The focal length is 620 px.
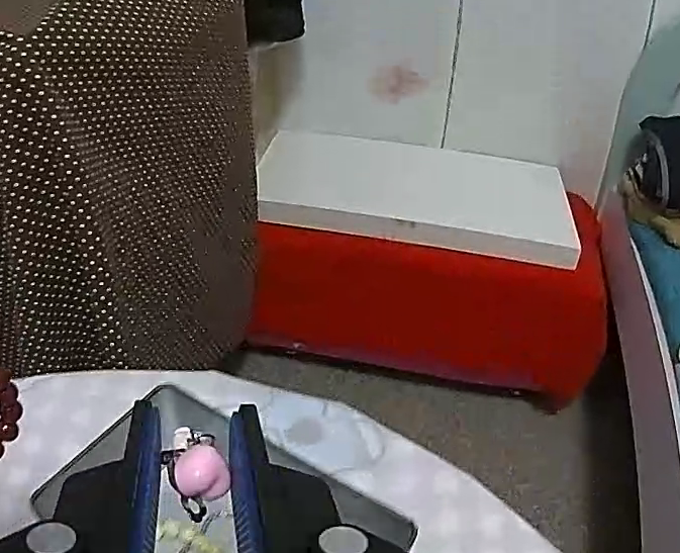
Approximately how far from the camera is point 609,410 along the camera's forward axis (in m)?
1.272

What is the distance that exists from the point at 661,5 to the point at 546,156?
421 mm

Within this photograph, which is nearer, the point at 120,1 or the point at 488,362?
the point at 120,1

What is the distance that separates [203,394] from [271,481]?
0.944 feet

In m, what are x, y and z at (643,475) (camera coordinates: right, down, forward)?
(0.469, 0.288, 0.825)

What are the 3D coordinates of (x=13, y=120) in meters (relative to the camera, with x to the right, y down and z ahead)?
(-0.320, -0.158, 0.548)

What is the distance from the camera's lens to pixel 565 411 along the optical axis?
1.268 meters

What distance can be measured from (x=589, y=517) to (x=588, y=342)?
0.330 metres

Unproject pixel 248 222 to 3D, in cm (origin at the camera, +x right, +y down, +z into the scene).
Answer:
(-15.5, -9.1, 104.8)

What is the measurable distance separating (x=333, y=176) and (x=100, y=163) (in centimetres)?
61.5

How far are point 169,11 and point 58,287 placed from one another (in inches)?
14.72

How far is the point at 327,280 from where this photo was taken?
3.757 ft

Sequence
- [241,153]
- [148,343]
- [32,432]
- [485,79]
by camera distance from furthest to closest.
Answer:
1. [485,79]
2. [241,153]
3. [148,343]
4. [32,432]

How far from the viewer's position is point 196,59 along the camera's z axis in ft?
2.574

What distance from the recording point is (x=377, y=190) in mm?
1173

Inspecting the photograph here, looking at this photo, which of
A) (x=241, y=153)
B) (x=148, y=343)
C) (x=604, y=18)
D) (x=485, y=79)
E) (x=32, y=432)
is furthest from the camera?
(x=485, y=79)

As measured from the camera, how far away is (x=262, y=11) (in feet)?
3.303

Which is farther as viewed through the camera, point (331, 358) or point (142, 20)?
point (331, 358)

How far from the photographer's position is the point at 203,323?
3.193 ft

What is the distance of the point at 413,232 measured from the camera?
1.103 meters

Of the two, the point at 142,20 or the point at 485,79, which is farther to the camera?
the point at 485,79

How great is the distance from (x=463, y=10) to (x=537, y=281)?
534 millimetres

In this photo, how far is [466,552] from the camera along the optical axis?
302 mm
